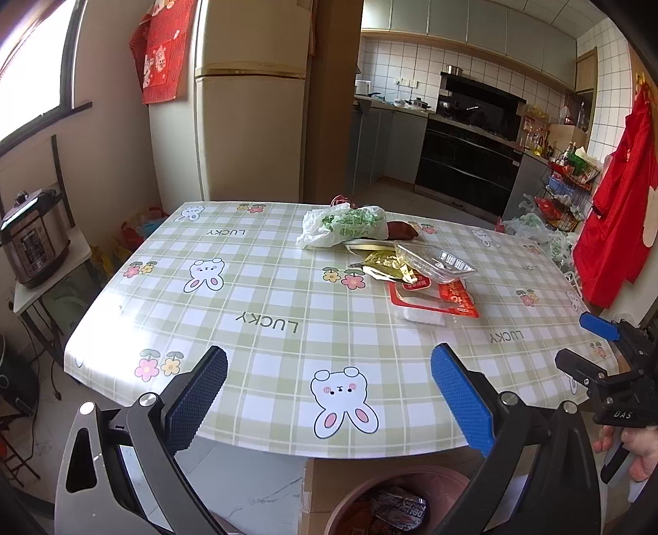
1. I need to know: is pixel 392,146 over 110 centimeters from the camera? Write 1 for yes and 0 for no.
1
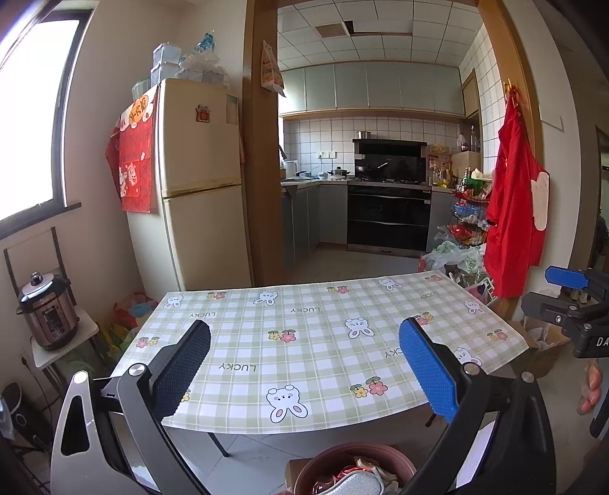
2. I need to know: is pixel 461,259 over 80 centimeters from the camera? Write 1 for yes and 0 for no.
1
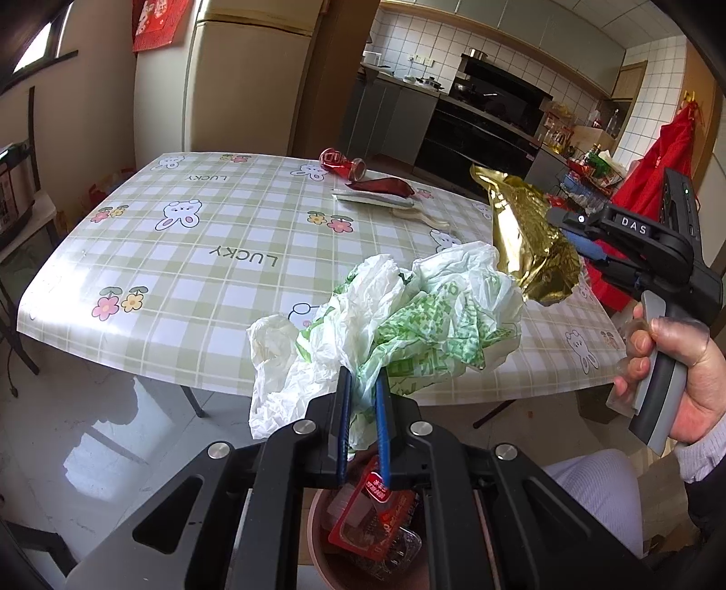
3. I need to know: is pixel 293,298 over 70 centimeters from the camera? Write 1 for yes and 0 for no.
0
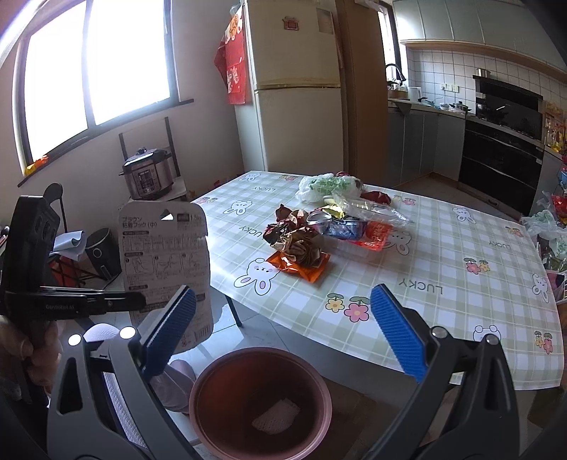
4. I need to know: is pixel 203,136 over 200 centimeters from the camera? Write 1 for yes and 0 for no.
0
